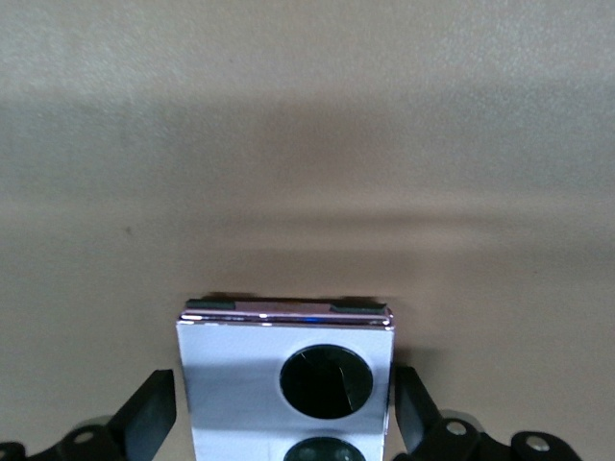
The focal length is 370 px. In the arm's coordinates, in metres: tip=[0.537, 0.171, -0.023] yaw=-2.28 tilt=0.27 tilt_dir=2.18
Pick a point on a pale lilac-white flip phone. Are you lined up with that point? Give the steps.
Pale lilac-white flip phone: at (231, 375)
Going straight down, the gripper lands at: (287, 375)
Offset right in the image ≈ -0.014 m
Offset up in the image ≈ 0.025 m
Image right, in the arm's axes = (cos(yaw), sin(yaw)) = (cos(-2.28), sin(-2.28)) = (-0.651, -0.759)
Image up, in the arm's axes = (-sin(yaw), cos(yaw)) = (0.759, -0.651)
Move = offset right × image right + offset up × image up = -0.014 × (-0.651, -0.759) + 0.025 × (0.759, -0.651) = (0.028, -0.006) m
New position = tip + move = (0.537, 0.171) + (0.028, -0.006) = (0.565, 0.165) m
Distance to move = √(0.028² + (-0.006)²) = 0.029 m
Lined up (within 0.02 m)? 0.029 ≥ 0.02, so no
